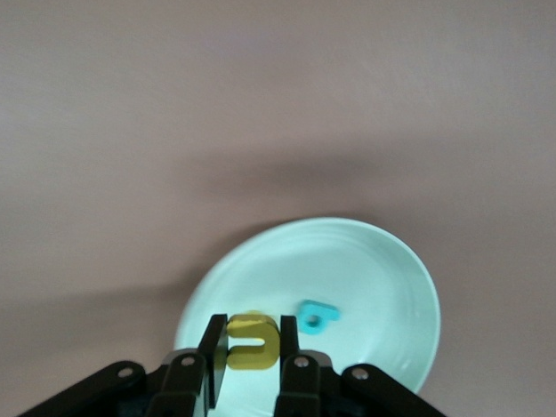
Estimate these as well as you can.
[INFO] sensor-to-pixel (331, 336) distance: 11 inches
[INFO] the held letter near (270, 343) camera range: 6 inches
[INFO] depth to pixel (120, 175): 9 inches
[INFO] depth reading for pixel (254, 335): 6 inches
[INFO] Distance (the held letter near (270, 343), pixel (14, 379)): 8 inches
